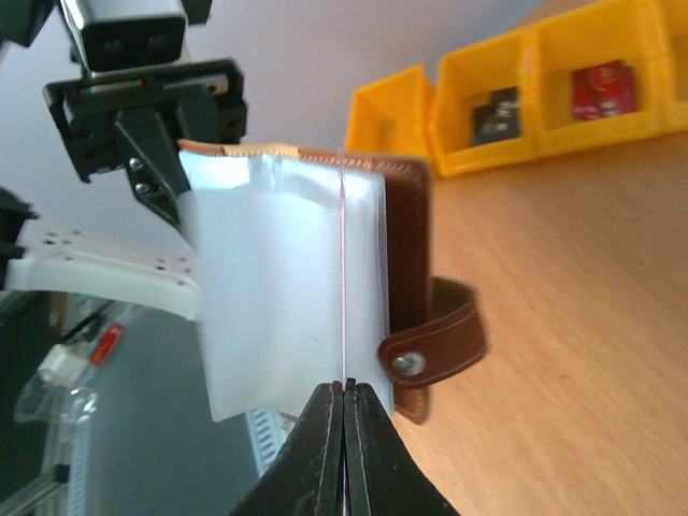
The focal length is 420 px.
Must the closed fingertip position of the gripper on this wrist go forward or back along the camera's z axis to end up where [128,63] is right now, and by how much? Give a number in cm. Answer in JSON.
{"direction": "forward", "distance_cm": 11.1}

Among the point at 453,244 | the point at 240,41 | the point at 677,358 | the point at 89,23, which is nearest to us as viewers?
the point at 89,23

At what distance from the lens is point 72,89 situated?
21.1cm

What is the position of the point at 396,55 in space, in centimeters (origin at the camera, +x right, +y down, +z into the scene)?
(9.4, -34.1, 71.8)

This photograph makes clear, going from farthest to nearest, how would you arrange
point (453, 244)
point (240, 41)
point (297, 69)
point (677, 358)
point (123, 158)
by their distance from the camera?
point (297, 69) → point (240, 41) → point (453, 244) → point (677, 358) → point (123, 158)

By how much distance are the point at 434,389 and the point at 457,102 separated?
15.95 inches

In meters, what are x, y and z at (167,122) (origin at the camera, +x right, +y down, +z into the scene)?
(-0.095, -0.073, 0.230)

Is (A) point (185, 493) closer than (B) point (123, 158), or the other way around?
(B) point (123, 158)

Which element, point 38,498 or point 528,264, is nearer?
point 528,264

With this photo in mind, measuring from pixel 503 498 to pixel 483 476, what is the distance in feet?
0.078

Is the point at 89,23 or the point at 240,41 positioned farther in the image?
the point at 240,41

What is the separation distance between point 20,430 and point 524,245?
101.4cm

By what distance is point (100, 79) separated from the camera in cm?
21.8

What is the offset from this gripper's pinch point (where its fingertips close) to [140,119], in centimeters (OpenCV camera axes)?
(-10.3, -10.3, 11.9)

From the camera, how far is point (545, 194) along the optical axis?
500 millimetres

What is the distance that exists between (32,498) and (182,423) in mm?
328

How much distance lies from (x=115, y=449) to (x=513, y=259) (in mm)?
672

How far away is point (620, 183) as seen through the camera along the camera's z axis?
0.458m

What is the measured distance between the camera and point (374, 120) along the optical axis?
69.8 centimetres

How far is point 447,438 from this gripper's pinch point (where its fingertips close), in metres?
0.381

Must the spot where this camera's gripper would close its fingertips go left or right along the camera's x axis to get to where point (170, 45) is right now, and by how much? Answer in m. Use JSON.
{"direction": "left", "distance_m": 0.081}

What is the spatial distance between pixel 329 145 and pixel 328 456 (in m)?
0.768

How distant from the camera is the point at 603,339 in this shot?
39.7 centimetres

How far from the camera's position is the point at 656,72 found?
0.417 meters

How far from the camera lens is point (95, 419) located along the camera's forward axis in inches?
29.31

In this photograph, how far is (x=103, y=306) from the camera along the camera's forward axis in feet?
3.044

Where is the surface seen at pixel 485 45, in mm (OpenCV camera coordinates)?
(196, -284, 570)
